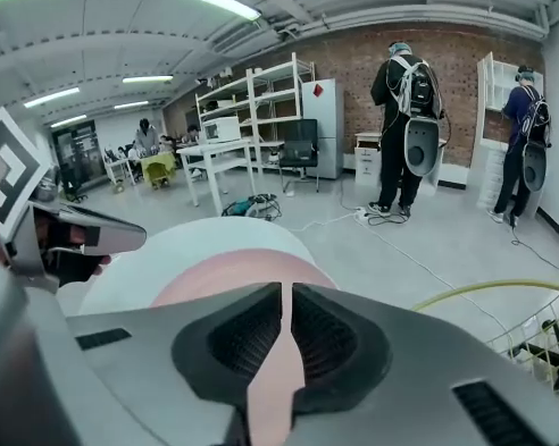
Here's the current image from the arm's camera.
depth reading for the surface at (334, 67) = 2.0 m
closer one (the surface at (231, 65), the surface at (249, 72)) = the surface at (249, 72)
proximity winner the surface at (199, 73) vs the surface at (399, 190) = the surface at (399, 190)
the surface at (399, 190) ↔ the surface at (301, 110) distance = 1.9 m
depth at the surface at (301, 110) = 2.3 m
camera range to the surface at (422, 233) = 1.2 m
